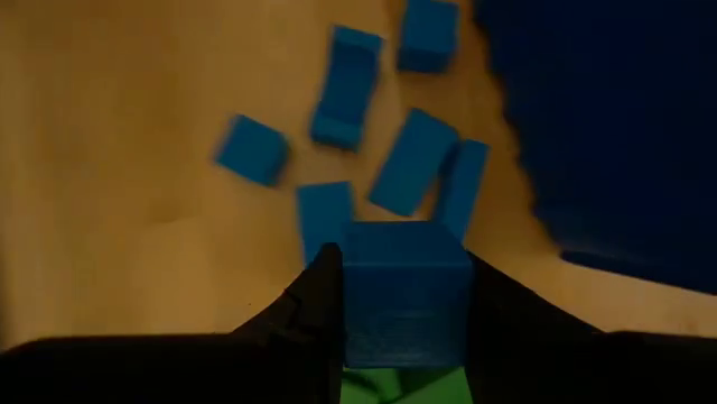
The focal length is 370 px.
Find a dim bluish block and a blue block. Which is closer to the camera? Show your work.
Dim bluish block: at (252, 155), depth ≈ 19.2 cm
Blue block: at (407, 262), depth ≈ 8.4 cm
Comparison: 8.4 < 19.2
Closer: blue block
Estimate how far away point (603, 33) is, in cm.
13.7
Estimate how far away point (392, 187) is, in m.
0.208
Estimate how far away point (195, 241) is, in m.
0.216
